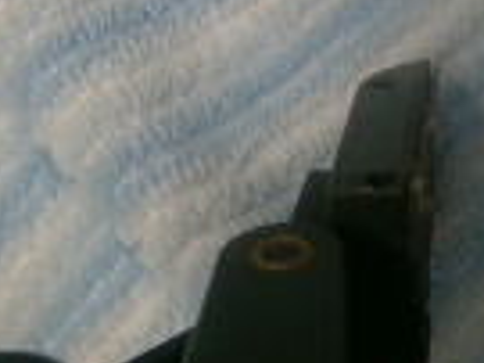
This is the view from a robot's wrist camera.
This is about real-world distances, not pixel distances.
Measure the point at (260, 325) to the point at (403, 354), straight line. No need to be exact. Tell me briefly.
About 18 mm apart.
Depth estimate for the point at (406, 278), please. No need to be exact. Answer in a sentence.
The point at (406, 278) sits about 74 mm away.
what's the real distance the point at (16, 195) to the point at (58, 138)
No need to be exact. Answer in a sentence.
It comes to 10 mm.
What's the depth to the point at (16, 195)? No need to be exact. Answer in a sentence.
The depth is 121 mm.
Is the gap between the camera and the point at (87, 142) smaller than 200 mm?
yes
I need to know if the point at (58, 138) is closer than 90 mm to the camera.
no
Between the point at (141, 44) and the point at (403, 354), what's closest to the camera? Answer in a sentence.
It looks like the point at (403, 354) is nearer.
